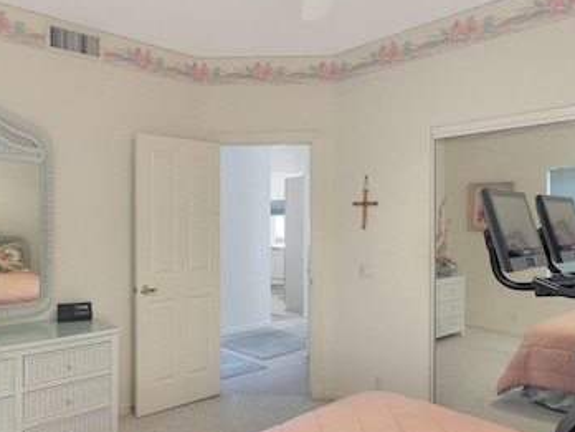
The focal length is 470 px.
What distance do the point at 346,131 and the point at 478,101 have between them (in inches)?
36.9

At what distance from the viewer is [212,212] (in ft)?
12.2

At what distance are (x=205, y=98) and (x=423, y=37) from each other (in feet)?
5.33

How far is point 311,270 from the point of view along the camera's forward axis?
3.78 m

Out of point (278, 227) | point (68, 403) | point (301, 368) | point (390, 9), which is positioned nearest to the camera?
point (68, 403)

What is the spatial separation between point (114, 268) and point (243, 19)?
74.6 inches

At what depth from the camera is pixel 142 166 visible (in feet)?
10.7

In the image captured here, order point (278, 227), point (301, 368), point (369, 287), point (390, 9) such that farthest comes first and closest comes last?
point (278, 227) > point (301, 368) > point (369, 287) > point (390, 9)

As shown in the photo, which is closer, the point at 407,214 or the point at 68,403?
the point at 68,403

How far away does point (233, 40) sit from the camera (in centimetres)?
340

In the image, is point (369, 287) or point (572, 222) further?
point (369, 287)

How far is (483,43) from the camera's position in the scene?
3117mm

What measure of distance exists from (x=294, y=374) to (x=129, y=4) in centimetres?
330

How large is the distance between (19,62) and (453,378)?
3.41 m

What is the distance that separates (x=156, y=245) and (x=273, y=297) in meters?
5.55

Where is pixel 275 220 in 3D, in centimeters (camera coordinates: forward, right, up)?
(1075, -35, -12)

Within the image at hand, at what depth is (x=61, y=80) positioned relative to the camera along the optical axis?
2955 millimetres

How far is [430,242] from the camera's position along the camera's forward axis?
3333 mm

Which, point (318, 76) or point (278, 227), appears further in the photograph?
point (278, 227)

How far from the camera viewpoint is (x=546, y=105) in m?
2.89

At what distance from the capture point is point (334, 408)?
75.9 inches

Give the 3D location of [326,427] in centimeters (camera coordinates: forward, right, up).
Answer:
(172, 13, -76)

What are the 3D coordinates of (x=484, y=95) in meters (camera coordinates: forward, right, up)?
(3.11, 1.17, 0.73)
